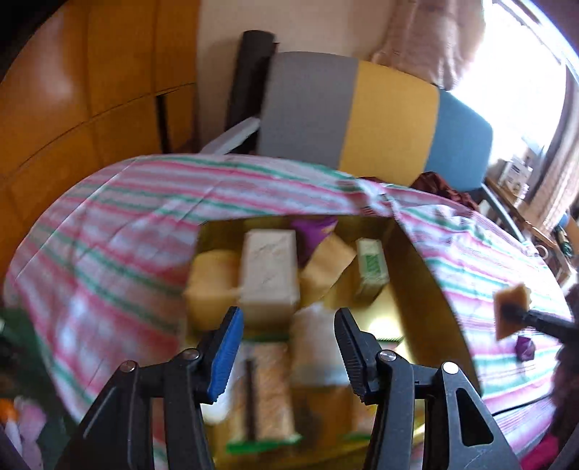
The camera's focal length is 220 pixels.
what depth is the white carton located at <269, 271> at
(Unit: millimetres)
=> around 214 millimetres
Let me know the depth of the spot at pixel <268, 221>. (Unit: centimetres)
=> around 27.5 centimetres
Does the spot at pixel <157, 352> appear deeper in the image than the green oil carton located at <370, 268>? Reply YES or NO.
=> NO
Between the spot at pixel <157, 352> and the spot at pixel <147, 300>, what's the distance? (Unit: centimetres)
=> around 7.0 centimetres
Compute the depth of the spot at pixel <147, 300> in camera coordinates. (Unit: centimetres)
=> around 22.8 centimetres
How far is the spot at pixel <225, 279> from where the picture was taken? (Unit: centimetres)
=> around 20.7 centimetres
